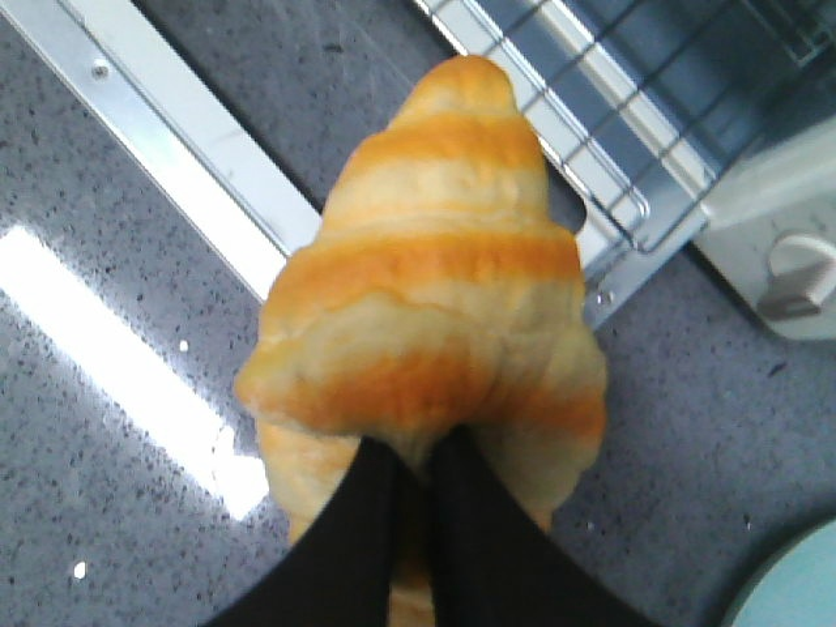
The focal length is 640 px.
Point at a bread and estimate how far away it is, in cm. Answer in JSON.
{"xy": [425, 319], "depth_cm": 11.2}
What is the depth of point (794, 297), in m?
0.23
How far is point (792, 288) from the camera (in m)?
0.23
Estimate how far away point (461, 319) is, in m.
0.11
